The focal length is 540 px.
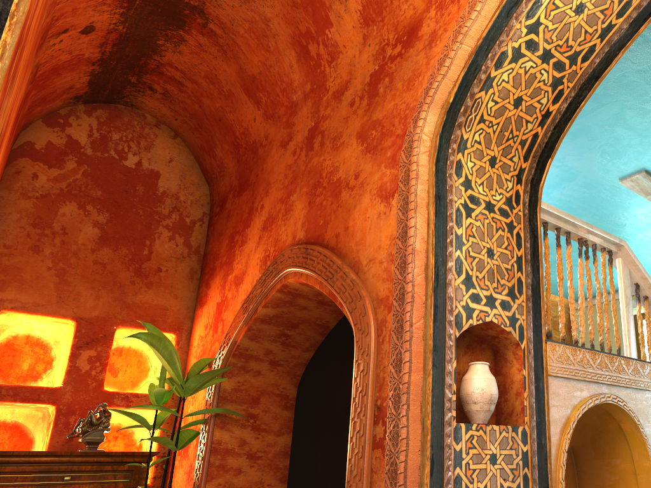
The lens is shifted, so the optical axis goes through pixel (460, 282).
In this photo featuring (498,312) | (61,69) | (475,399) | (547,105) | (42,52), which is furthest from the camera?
(61,69)

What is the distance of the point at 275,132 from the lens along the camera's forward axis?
5.64 meters

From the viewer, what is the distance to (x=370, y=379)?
338 centimetres

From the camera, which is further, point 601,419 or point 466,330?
point 601,419

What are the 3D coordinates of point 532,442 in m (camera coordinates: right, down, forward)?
(0.52, 1.05, 3.56)

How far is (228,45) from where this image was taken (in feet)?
17.9

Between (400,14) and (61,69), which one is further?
(61,69)

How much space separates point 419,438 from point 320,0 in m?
3.82

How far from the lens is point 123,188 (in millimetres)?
6297

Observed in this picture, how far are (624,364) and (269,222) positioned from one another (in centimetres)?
359

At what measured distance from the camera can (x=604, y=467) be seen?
4799mm

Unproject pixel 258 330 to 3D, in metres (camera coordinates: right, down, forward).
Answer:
(-1.90, 0.46, 5.22)

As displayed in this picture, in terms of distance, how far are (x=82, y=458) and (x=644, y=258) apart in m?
8.23

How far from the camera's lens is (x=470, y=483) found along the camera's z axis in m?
3.12

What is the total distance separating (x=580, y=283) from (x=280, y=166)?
318cm

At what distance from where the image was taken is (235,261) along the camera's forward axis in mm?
5808

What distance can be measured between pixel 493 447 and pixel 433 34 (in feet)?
9.24

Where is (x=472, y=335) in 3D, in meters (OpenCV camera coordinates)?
(0.12, 0.37, 3.78)

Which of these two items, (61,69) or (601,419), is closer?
(601,419)

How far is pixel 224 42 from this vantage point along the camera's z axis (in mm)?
5448

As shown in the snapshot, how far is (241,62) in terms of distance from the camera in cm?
556

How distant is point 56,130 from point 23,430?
3.27 m

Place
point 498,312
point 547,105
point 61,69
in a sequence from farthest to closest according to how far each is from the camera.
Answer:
1. point 61,69
2. point 547,105
3. point 498,312
